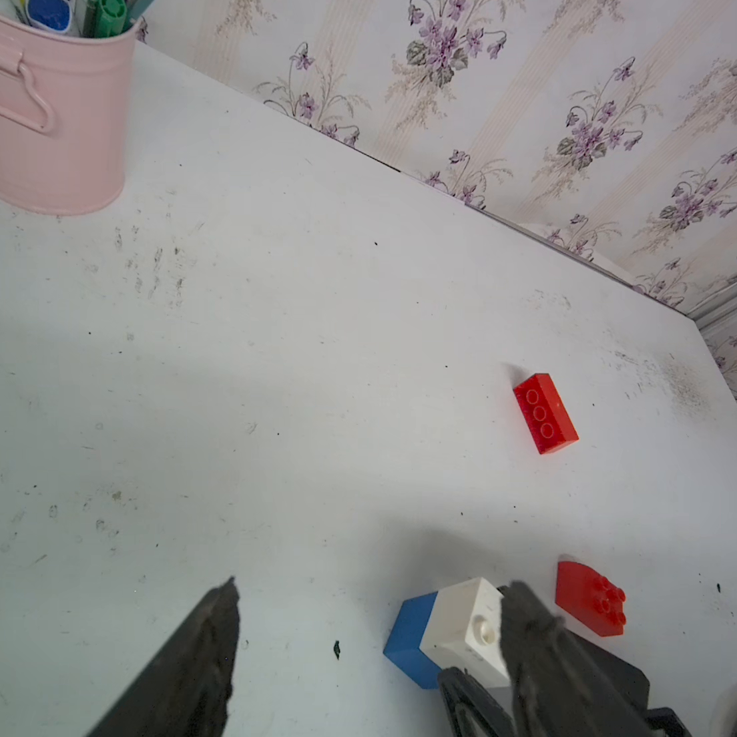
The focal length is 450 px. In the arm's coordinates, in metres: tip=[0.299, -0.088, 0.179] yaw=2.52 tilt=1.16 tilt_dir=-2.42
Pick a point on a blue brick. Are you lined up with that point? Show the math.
Blue brick: at (408, 639)
Going straight down, the gripper lands at: (202, 663)
Gap right in the picture ≈ 0.104 m
Gap up in the picture ≈ 0.012 m
Picture right, in the arm's axes = (cos(yaw), sin(yaw)) = (cos(2.52), sin(2.52)) = (-0.813, 0.582)
Picture up, in the arm's axes = (-sin(yaw), cos(yaw)) = (-0.582, -0.813)
Move = gap right * picture right + gap up * picture up = 0.104 * (-0.813, 0.582) + 0.012 * (-0.582, -0.813) = (-0.092, 0.051) m
New position = tip + move = (0.299, -0.088) + (-0.092, 0.051) = (0.207, -0.037) m
Length of the move = sqrt((-0.092)^2 + 0.051^2) = 0.105 m
Lined up (within 0.02 m)? 0.105 >= 0.02, so no
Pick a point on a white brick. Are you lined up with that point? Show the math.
White brick: at (466, 622)
Going straight down, the gripper lands at: (202, 663)
Gap right in the picture ≈ 0.106 m
Gap up in the picture ≈ 0.015 m
Picture right, in the arm's axes = (cos(yaw), sin(yaw)) = (cos(2.52), sin(2.52)) = (-0.813, 0.582)
Picture up, in the arm's axes = (-sin(yaw), cos(yaw)) = (-0.582, -0.813)
Move = gap right * picture right + gap up * picture up = 0.106 * (-0.813, 0.582) + 0.015 * (-0.582, -0.813) = (-0.095, 0.049) m
New position = tip + move = (0.299, -0.088) + (-0.095, 0.049) = (0.204, -0.039) m
Length of the move = sqrt((-0.095)^2 + 0.049^2) = 0.107 m
Lined up (within 0.02 m)? 0.107 >= 0.02, so no
